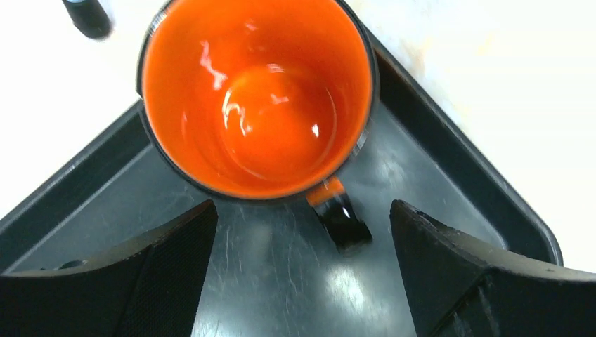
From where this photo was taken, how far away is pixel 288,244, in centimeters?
19.2 cm

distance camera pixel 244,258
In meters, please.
0.193 m

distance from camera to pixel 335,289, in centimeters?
19.0 cm

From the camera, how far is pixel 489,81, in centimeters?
19.4 cm

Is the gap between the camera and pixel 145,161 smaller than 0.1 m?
no

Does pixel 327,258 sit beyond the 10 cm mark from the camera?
yes

